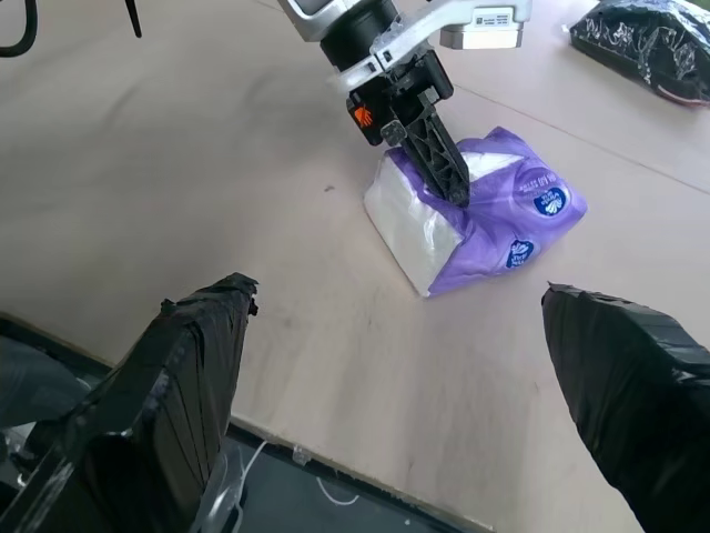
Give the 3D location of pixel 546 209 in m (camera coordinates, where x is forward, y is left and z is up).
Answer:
(0.260, -0.117, 0.034)

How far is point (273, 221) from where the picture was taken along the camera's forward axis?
27.4 cm

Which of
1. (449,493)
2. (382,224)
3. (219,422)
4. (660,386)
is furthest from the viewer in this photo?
(382,224)

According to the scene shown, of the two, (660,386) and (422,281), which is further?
(422,281)

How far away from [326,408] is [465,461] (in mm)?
74

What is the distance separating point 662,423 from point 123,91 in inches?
14.07

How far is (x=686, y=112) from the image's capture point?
47.9cm

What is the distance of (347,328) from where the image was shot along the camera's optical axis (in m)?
0.245

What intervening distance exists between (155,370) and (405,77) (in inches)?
8.56

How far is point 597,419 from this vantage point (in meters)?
0.078

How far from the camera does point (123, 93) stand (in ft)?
1.022

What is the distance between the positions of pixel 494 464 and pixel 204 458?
0.608ft

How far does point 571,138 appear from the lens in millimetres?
395

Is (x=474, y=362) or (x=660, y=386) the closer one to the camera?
(x=660, y=386)

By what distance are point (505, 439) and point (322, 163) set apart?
207 mm

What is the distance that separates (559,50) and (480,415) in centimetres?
44.3

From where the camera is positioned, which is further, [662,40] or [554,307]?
[662,40]

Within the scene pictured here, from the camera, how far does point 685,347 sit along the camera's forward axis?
64 mm

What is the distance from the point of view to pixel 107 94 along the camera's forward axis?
1.011 ft

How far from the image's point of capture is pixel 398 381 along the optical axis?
23.4 centimetres

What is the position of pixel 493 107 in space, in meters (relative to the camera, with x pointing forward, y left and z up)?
(0.390, -0.129, 0.143)

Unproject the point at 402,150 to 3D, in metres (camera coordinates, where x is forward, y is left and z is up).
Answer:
(0.269, -0.033, 0.071)

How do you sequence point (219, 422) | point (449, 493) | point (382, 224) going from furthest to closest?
point (382, 224)
point (449, 493)
point (219, 422)
